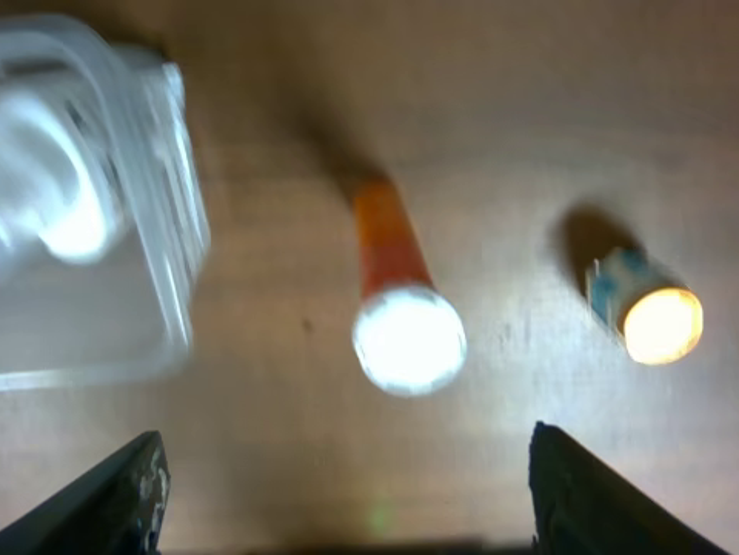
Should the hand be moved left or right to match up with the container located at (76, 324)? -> left
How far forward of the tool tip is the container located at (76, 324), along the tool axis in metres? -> 0.205
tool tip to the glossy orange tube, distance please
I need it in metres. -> 0.093
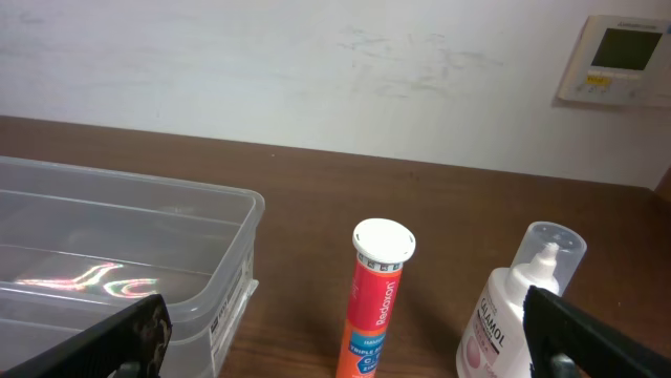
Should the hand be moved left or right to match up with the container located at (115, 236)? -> left
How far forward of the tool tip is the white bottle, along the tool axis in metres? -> 0.084
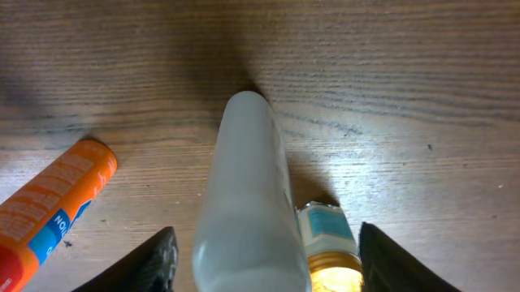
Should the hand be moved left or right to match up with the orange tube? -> left
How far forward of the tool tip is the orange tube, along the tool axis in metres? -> 0.017
